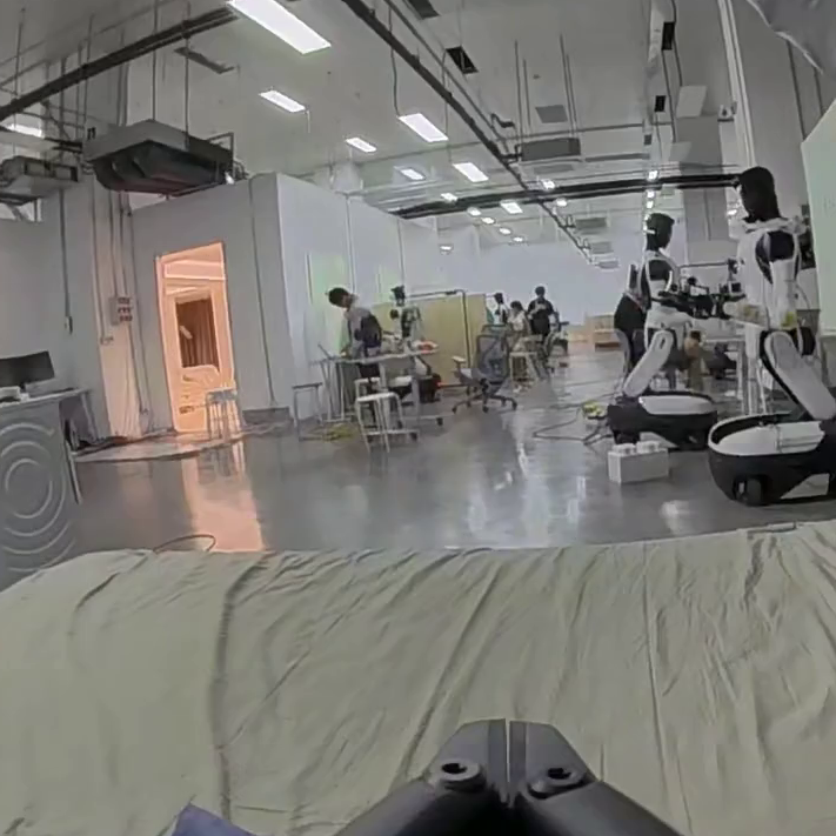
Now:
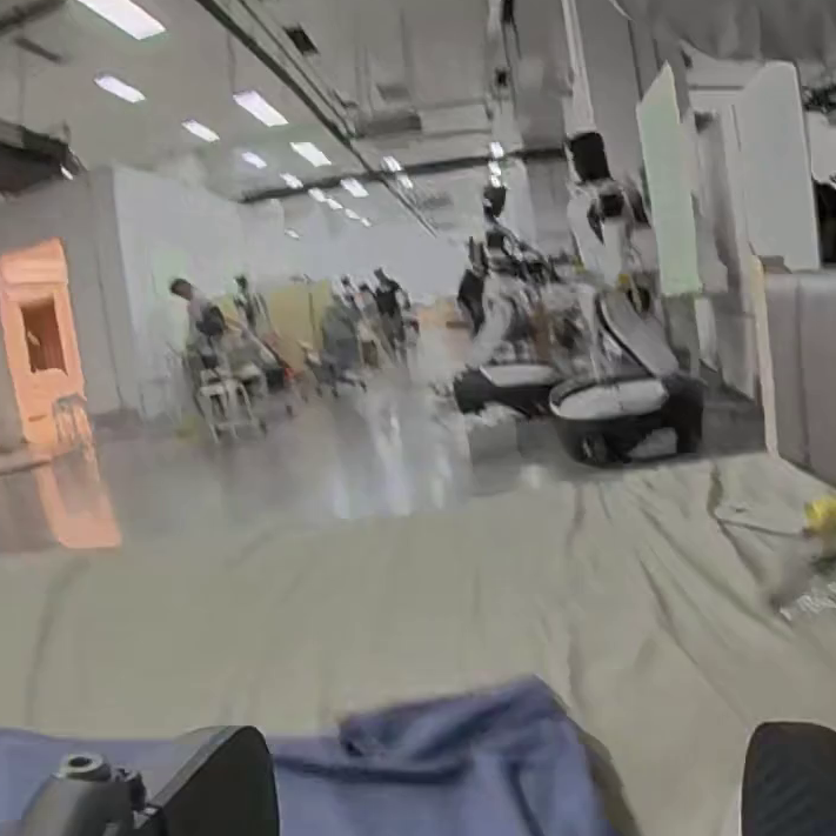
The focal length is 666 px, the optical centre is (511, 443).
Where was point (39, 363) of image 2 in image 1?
[192, 358]
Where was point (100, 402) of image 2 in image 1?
[251, 399]
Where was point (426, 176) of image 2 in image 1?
[581, 198]
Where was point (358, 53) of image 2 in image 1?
[517, 75]
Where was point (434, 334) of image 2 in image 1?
[583, 355]
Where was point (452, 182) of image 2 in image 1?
[606, 205]
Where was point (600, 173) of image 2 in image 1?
[769, 212]
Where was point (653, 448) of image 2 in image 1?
[807, 491]
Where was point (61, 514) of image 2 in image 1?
[206, 505]
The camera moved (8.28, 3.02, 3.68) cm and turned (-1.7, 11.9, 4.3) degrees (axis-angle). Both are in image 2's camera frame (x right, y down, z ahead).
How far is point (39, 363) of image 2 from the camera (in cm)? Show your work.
Same point in image 1: (192, 358)
Lens distortion: too large to triangulate
Depth by eye ~ 635.5 cm
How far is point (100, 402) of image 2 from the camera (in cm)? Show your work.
Same point in image 1: (251, 399)
Lens distortion: too large to triangulate
Depth by eye ~ 653.4 cm
